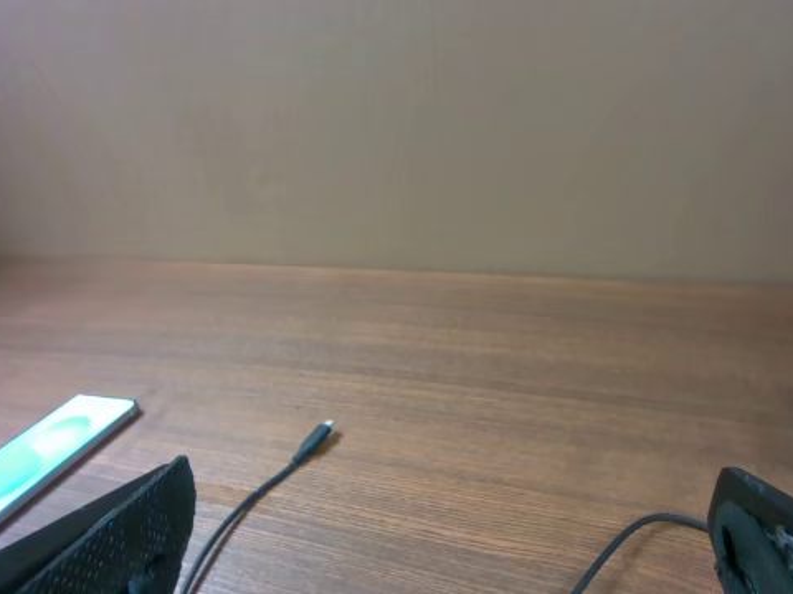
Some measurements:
Q1. How far is it, along the gripper's heading, from the fingertips to the phone? Answer in m. Number only.
A1. 0.20

Q2. My fingers vs the phone: how far apart, left to right? Answer in m. Number only. Positive means right.
A2. -0.31

